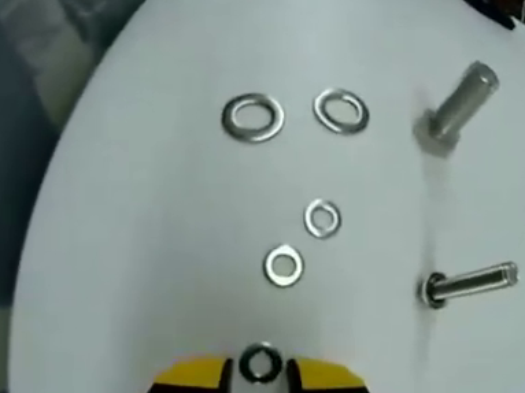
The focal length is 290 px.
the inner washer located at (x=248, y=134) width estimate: 3.6 cm
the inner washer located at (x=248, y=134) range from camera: 15.5 cm
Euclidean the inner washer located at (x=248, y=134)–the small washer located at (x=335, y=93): 6.6 cm
